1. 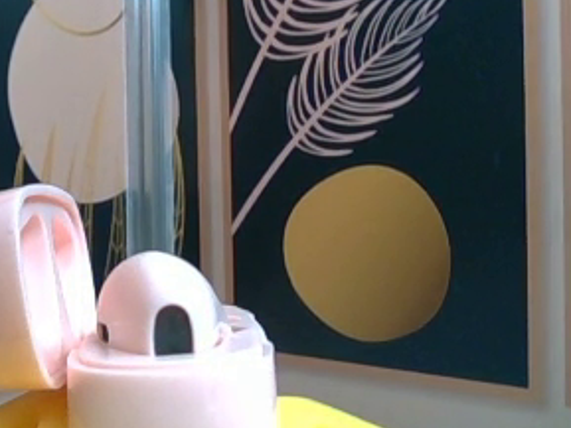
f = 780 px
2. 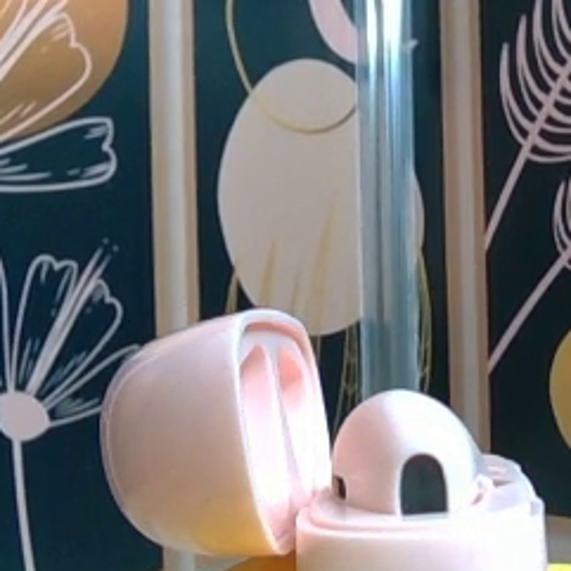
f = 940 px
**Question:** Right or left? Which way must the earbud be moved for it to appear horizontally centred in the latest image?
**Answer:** Left

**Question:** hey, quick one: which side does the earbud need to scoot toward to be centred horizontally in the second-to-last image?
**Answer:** Right

